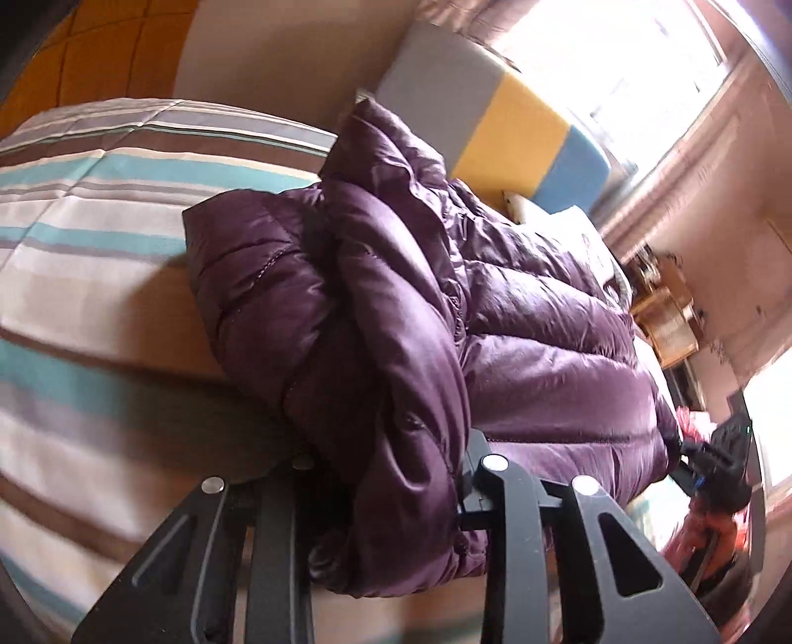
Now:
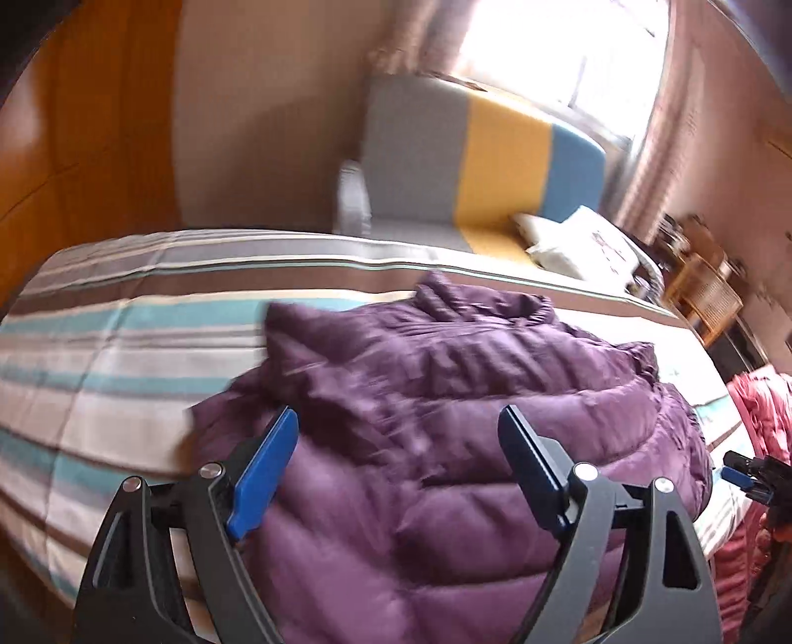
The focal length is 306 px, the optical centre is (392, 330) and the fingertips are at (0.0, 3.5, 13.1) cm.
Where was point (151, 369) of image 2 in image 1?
[115, 222]
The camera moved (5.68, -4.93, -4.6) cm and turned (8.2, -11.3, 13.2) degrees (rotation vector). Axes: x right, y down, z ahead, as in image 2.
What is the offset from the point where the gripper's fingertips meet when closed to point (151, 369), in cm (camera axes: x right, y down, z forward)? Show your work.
Same point in image 1: (115, 222)
Lens distortion: too large to triangulate
Depth by eye ≈ 23.0 cm
Right of the camera ≈ -23.7 cm
Down from the camera ≈ 3.8 cm
From the fingertips = (right, down, depth) − fingertips = (-23.7, 3.8, 23.0) − (0.0, 3.5, 13.1) = (-23.7, 0.3, 9.9) cm
Is that point where the fingertips would close? no
